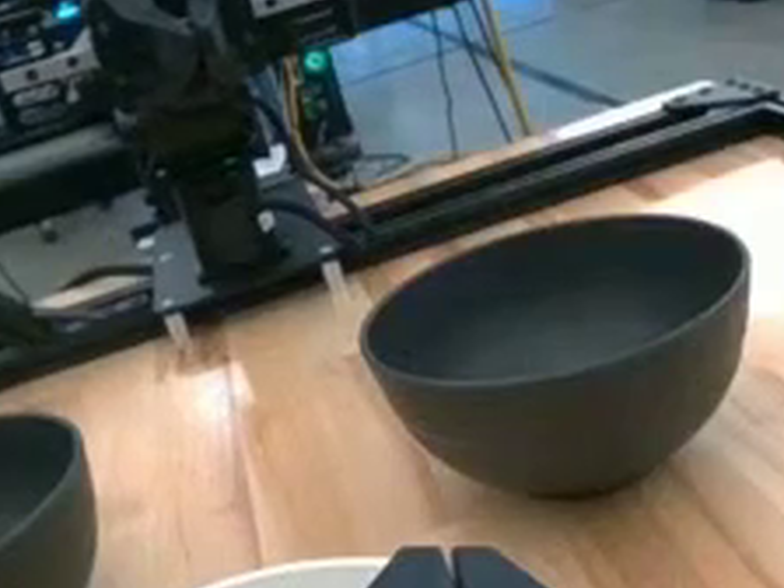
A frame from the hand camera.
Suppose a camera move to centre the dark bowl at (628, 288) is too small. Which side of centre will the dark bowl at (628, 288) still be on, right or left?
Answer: right
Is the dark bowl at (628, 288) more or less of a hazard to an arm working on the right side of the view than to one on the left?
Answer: more
